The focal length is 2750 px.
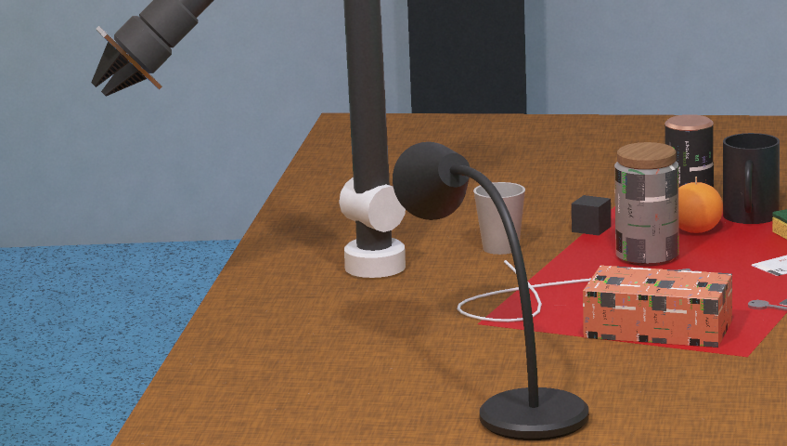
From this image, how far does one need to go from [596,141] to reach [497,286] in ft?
2.130

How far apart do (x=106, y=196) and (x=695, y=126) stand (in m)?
2.541

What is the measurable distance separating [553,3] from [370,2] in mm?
2490

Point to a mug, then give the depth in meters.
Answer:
(751, 177), 3.651 meters

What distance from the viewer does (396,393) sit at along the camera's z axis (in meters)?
3.171

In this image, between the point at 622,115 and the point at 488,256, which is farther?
the point at 622,115

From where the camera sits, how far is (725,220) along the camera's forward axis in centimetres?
372.2

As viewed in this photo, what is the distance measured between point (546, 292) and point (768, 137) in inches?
17.81

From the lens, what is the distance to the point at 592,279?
131.24 inches

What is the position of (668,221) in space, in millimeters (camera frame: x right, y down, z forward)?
(355, -2, 3541)

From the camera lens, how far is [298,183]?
395.6 centimetres

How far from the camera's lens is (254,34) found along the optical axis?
5.926 meters

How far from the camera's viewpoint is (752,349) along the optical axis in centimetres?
325.9

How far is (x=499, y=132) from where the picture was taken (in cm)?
416.4

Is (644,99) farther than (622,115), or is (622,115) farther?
(644,99)

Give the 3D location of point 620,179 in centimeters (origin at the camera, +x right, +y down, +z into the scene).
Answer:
(29.2, -5.6, 353.6)

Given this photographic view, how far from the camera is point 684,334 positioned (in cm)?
327.7

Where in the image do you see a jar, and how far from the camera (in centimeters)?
[647,203], 352.5 centimeters
